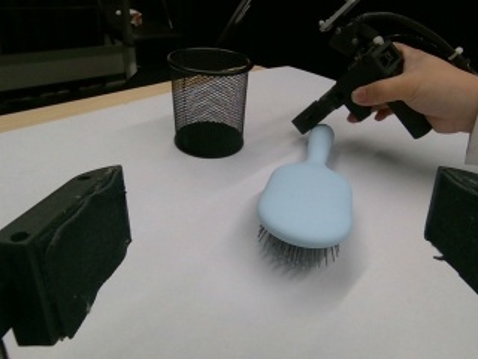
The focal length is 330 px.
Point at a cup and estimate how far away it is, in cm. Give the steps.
Position in the image: (218, 138)
Endpoints: (209, 48), (209, 157)
Span in the image = 157 − 48 = 109 px
True span ≈ 12.7 cm
Distance from the camera = focal length × true span / span in the image = 330 × 12.7 / 109 = 38.4 cm
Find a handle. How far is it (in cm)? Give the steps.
Position in the image: (321, 135)
Endpoints: (308, 141), (331, 147)
Span in the image = √((331 − 308)² + (147 − 141)²) = 24 px
True span ≈ 2.6 cm
Distance from the camera = focal length × true span / span in the image = 330 × 2.6 / 24 = 35.8 cm
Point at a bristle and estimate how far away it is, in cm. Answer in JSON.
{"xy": [302, 258], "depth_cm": 25.9}
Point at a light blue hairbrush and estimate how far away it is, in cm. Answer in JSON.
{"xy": [303, 207], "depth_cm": 24.4}
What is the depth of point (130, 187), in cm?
30.9
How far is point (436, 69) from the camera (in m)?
0.314
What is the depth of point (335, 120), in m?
0.498
